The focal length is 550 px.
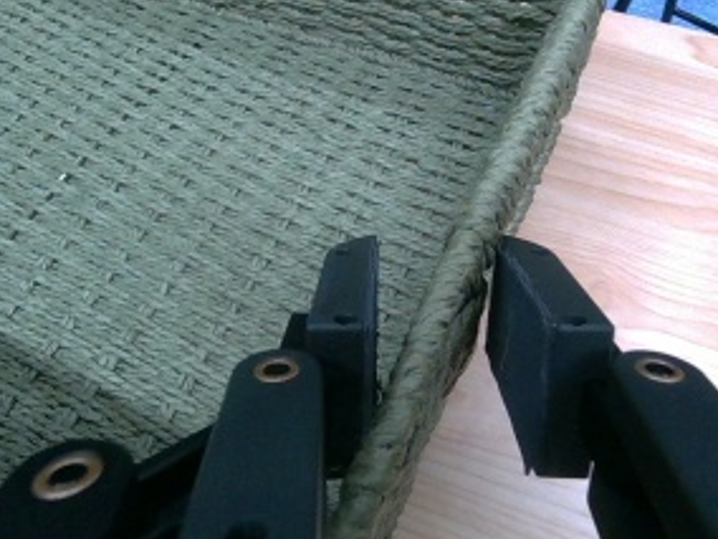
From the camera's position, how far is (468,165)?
0.24 meters

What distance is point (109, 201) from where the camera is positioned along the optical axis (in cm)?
24.3

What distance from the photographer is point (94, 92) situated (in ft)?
0.92

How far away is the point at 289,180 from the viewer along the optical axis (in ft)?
0.81

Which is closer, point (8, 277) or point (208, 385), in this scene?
point (208, 385)

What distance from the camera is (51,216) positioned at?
239 millimetres

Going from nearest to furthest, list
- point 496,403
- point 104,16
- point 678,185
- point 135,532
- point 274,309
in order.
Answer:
point 135,532 < point 496,403 < point 274,309 < point 678,185 < point 104,16

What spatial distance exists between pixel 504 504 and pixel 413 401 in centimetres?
11.0

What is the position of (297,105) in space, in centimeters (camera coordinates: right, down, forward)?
(-3.0, -8.0, 26.8)

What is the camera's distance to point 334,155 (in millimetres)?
252

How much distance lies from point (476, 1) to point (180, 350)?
0.19 meters

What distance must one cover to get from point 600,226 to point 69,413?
21.4 cm

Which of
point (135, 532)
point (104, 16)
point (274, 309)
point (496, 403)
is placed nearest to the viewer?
point (135, 532)

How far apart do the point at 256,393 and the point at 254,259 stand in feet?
0.52

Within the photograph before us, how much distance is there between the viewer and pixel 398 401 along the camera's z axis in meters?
0.09

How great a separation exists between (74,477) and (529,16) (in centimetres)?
23.5

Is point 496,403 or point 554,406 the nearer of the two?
point 554,406

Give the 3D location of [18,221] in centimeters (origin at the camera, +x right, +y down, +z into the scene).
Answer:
(-14.5, -2.1, 23.9)

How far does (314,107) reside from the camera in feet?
0.88

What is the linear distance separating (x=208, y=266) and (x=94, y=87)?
13.1 centimetres

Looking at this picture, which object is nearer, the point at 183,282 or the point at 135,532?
the point at 135,532

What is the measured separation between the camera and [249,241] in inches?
9.00

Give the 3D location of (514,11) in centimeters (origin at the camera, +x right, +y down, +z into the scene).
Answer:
(6.7, -11.1, 23.0)
